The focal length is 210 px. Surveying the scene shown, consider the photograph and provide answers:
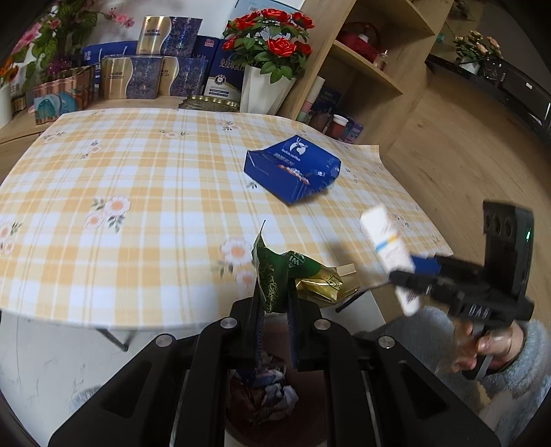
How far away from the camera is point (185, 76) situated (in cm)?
57.7

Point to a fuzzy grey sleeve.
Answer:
(509, 375)

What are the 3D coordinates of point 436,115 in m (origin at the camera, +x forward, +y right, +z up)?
(0.605, 0.695, 0.487)

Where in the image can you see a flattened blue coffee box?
(292, 170)

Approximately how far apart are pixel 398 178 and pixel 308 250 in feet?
2.576

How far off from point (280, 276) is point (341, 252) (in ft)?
0.769

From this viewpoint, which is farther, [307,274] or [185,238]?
[185,238]

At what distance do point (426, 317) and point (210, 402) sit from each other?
40.3 cm

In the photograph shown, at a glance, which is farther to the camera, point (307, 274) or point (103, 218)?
point (103, 218)

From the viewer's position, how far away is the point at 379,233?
18.4 cm

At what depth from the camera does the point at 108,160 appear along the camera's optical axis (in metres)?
0.261

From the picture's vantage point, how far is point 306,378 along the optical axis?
409mm

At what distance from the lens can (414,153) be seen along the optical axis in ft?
2.444

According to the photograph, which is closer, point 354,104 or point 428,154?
point 428,154

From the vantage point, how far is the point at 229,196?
0.309m

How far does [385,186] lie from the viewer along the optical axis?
63.1 centimetres

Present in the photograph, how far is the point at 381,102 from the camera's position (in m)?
0.737

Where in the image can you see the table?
(137,206)

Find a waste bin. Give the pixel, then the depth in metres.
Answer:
(261, 395), 0.401 metres

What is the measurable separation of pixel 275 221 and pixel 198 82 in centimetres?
68.0

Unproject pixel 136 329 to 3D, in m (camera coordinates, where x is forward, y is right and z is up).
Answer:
(0.147, -0.125, -0.091)
